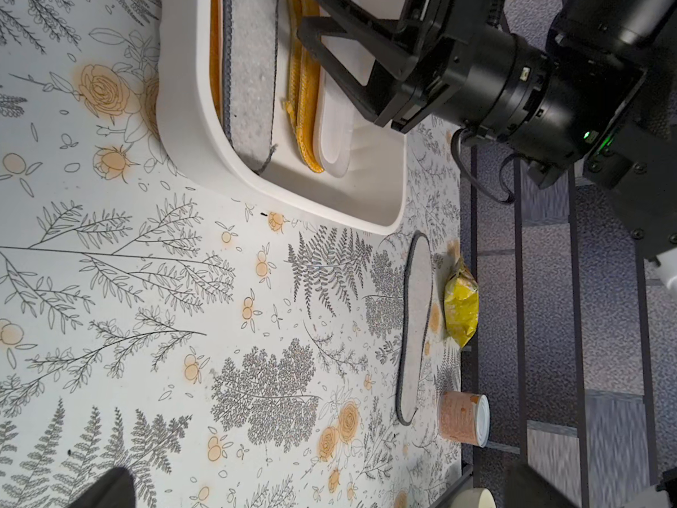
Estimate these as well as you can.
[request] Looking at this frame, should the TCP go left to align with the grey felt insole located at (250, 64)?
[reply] Yes.
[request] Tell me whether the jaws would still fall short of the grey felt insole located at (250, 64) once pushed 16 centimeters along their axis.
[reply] Yes.
